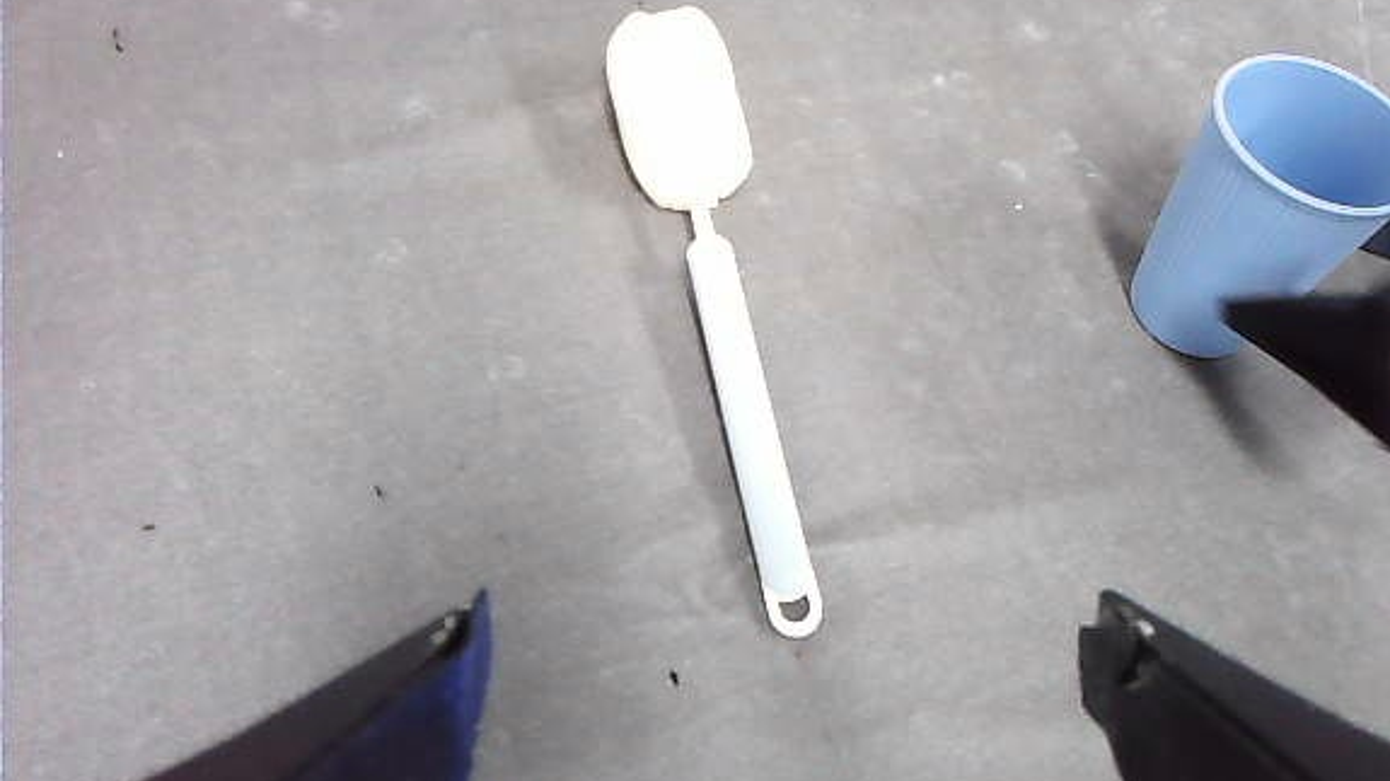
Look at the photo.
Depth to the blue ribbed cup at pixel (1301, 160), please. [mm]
Depth: 442 millimeters.

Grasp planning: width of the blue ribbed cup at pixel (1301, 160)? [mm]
72 millimeters, roughly.

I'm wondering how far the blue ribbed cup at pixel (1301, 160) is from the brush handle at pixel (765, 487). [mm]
About 253 millimeters apart.

